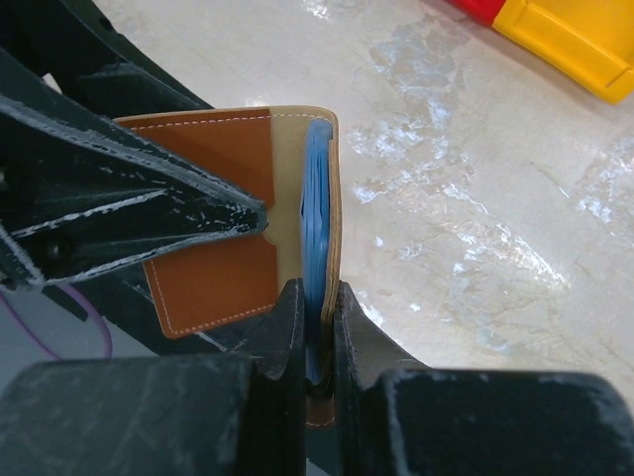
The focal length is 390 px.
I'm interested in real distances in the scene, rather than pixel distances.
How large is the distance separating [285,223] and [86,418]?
138 mm

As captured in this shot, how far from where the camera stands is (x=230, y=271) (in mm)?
167

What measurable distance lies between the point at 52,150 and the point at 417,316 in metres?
0.318

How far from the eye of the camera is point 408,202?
14.43 inches

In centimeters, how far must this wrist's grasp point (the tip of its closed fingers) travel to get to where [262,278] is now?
3.6

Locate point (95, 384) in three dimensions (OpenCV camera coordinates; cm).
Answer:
(-1.9, 1.2, 3.3)

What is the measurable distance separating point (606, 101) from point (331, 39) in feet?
0.807

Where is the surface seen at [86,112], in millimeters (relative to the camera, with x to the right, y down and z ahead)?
(-71, -39, 115)

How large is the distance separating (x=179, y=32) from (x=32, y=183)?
1.174 ft

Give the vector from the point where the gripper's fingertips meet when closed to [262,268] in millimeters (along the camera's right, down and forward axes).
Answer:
(-26, -7, 22)

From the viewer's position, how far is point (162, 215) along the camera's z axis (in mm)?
137

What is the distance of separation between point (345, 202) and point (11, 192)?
0.285 m

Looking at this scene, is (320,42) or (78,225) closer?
(78,225)

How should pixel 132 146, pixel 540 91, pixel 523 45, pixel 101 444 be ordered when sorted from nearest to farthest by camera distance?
pixel 101 444
pixel 132 146
pixel 523 45
pixel 540 91

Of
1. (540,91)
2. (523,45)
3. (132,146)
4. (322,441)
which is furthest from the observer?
(322,441)

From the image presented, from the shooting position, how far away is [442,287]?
0.362 metres

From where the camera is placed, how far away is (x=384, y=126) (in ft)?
1.212

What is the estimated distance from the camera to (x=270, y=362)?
7.5cm

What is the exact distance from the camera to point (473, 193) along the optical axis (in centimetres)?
35.5

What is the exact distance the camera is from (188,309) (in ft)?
0.548

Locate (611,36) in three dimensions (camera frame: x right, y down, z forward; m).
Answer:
(0.245, -0.177, 0.329)

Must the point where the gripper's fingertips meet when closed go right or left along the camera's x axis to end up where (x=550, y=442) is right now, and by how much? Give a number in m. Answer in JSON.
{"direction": "right", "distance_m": 0.019}

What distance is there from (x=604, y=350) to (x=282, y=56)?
40.4 cm

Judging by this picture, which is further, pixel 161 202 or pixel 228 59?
pixel 228 59

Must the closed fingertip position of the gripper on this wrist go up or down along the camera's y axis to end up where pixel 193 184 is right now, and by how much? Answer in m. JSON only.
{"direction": "up", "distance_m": 0.038}

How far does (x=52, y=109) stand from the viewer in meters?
0.108
